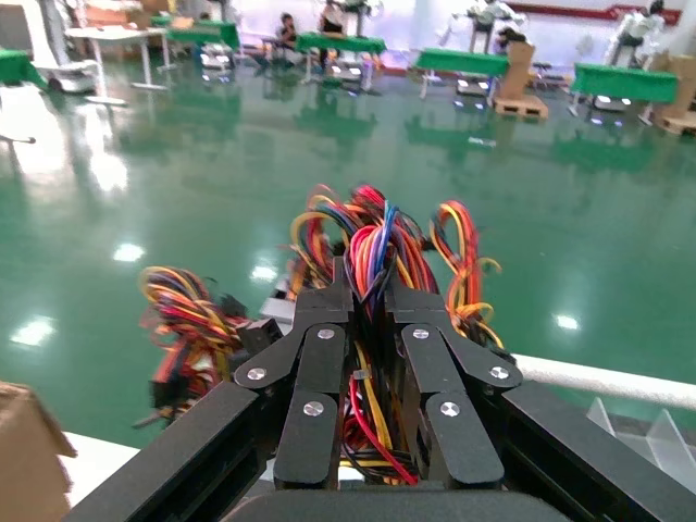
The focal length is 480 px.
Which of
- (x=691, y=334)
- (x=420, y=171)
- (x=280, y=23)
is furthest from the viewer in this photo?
(x=280, y=23)

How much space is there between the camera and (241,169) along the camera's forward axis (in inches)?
142.35

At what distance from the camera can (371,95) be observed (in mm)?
6141

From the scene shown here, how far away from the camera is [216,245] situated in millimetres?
2581

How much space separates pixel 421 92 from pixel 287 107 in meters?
2.082

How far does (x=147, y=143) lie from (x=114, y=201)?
120.6 cm

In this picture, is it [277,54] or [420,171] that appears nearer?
[420,171]

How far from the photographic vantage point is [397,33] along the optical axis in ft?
24.315

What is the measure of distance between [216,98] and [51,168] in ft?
8.227

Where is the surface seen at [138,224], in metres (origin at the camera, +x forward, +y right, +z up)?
(2.687, -1.205, 0.210)

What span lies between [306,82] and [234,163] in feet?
10.619

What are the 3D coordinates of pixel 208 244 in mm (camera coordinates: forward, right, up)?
(2586, -769, 93)

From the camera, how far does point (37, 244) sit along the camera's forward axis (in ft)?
7.959

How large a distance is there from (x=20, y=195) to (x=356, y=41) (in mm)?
5056

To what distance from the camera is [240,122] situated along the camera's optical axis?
4681 millimetres

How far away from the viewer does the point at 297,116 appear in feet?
16.420

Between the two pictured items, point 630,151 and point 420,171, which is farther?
point 630,151

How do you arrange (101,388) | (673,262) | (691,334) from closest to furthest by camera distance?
1. (101,388)
2. (691,334)
3. (673,262)

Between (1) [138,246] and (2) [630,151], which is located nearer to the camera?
(1) [138,246]

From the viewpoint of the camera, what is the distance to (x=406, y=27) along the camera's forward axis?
7.368 meters

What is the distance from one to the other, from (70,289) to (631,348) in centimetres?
258.4

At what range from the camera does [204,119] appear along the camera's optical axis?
468.6 centimetres

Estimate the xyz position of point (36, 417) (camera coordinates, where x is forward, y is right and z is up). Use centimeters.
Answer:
(41.1, -27.9, -13.9)
